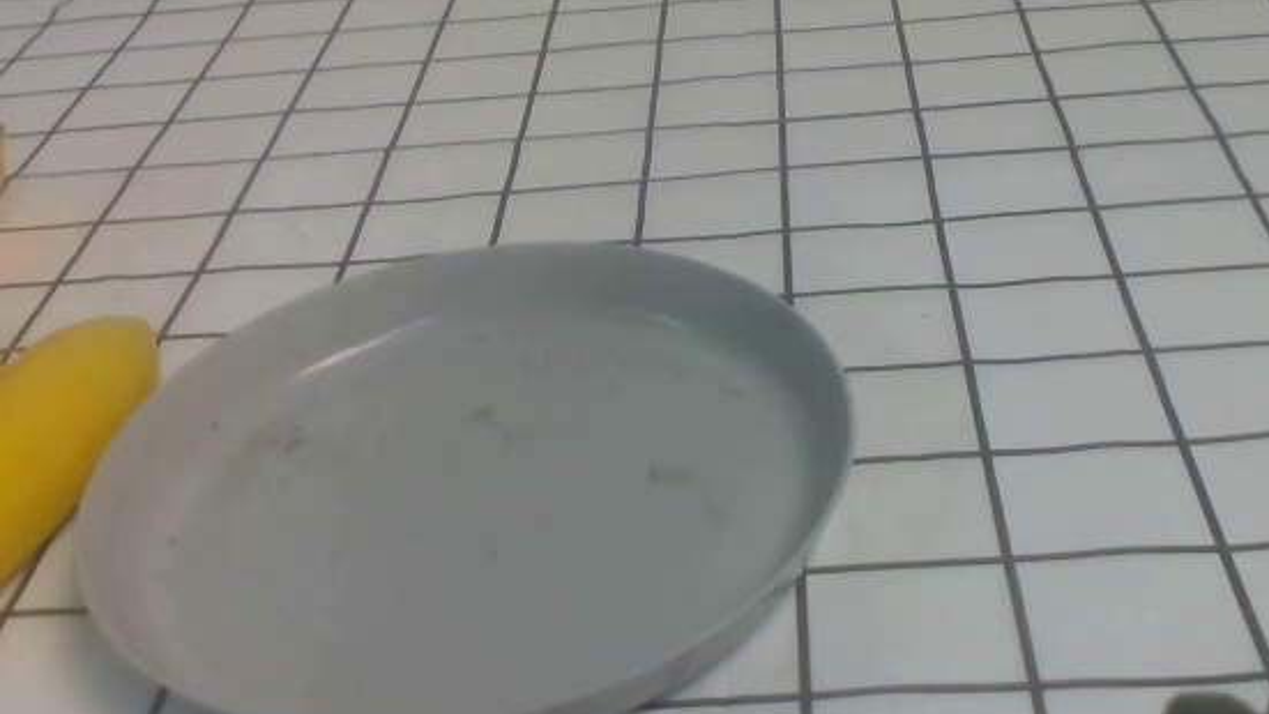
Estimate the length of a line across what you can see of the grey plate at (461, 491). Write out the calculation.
True size: about 17.7 cm
Edge pixels: (78, 574), (851, 433)
Size in pixels = sqrt((851 - 78)^2 + (574 - 433)^2) = 786 px
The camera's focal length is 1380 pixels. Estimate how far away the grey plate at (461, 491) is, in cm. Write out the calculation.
Depth = focal length * true size / size in pixels = 1380 * 17.7 / 786 = 31.1 cm
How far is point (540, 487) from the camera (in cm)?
33.7
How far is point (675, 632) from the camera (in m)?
0.296
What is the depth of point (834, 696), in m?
0.284
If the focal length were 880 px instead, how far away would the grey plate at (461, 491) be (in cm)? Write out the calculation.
Depth = focal length * true size / size in pixels = 880 * 17.7 / 786 = 19.8 cm
